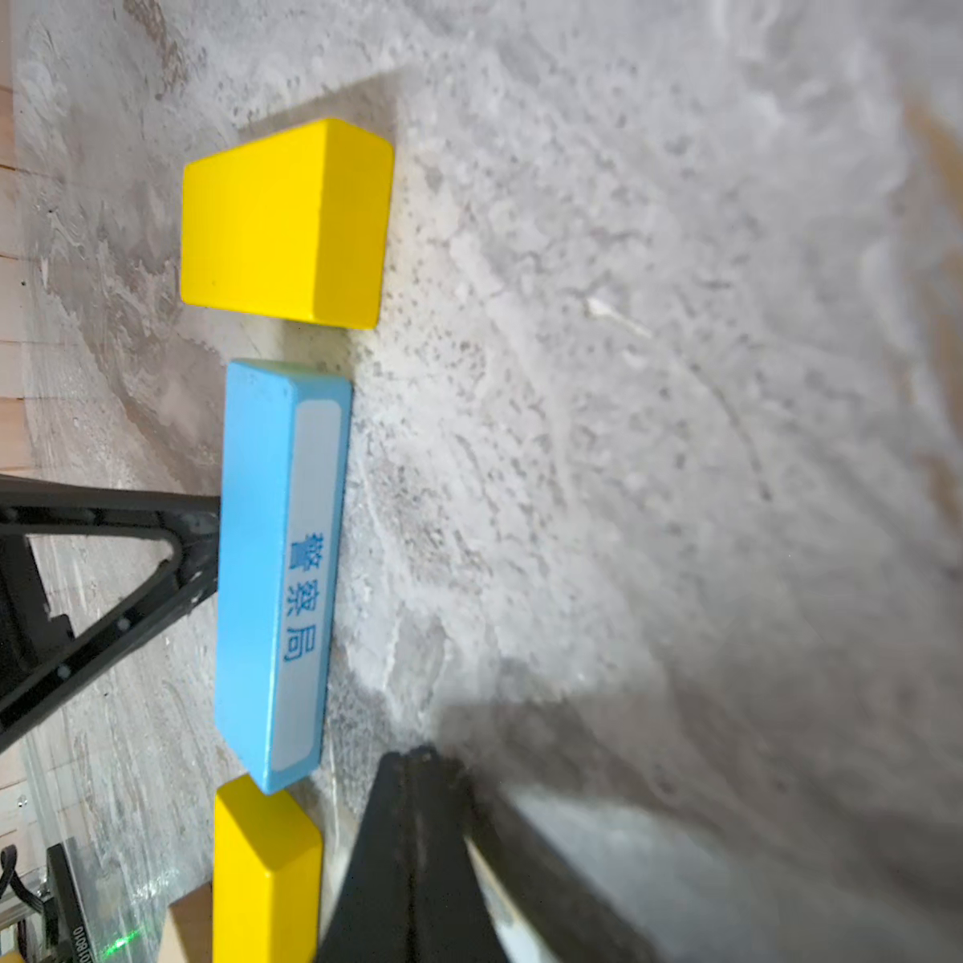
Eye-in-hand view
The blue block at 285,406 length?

8.5cm or so.

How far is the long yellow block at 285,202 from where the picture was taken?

Around 9.3cm.

